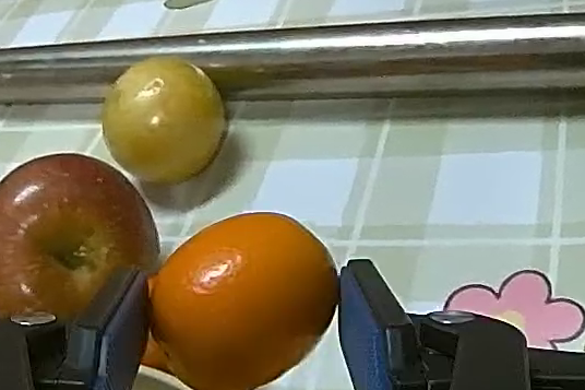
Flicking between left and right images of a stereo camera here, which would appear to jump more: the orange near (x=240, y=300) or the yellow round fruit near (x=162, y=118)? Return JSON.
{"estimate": "the orange"}

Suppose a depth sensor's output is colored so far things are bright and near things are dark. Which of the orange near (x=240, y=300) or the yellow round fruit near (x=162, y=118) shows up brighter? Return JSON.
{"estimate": "the yellow round fruit"}

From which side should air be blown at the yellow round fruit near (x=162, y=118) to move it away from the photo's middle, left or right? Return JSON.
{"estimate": "right"}

